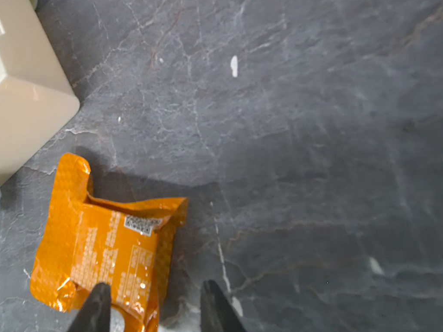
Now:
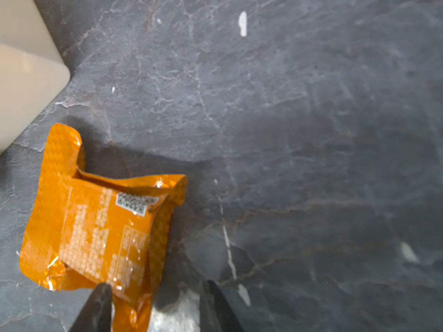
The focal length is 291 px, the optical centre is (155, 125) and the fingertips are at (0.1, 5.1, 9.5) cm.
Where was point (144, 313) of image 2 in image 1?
[151, 327]
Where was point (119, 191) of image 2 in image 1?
[127, 214]
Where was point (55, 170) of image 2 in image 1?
[65, 196]
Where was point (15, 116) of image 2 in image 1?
[28, 141]
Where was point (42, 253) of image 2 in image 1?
[53, 276]
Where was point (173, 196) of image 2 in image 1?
[176, 218]
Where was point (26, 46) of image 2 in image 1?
[44, 82]
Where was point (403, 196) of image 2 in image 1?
[370, 217]
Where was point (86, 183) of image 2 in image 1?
[96, 207]
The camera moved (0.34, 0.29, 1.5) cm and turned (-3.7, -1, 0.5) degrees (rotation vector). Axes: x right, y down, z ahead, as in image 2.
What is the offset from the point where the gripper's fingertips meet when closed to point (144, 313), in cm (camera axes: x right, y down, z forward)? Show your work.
Match in image 1: (151, 327)
Lens distortion: small, but non-square pixels can throw off triangulation
Depth by eye ≈ 9.9 cm
Right of the camera ≈ -0.4 cm
Down from the camera ≈ 6.0 cm
From the fingertips = (right, down, depth) - fingertips = (-0.4, 6.0, 9.9) - (0.1, 5.1, 9.5) = (-0.5, 0.9, 0.4) cm
Would the fingertips close on that exact spot? yes
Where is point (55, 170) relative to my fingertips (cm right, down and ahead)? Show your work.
Match in image 1: (65, 196)
Lens distortion: small
With the camera's turn undone = (65, 196) rotated by (3.7, 1, -0.5) degrees = (72, 177)
Parallax in x = 72 - 55 = 17 px
Pixels from centre = 72 - 155 = -83 px
Depth = (focal length · move right - pixels from centre · move ahead) / parallax = (291 · 0.34 - (-83) · 1.5) / 17 = (98.94 - (-124.5)) / 17 = 223.44 / 17 = 13.1 cm
Right of the camera = (x - centre x) · depth / focal length = (55 - 155) · 13.1 / 291 = -4.5 cm
Down from the camera = (y - centre y) · depth / focal length = (170 - 125) · 13.1 / 291 = 2.0 cm
From the fingertips = (right, down, depth) - fingertips = (-4.5, 2.0, 13.1) - (0.1, 5.1, 9.5) = (-4.6, -3.1, 3.6) cm
Would the fingertips close on that exact spot? no
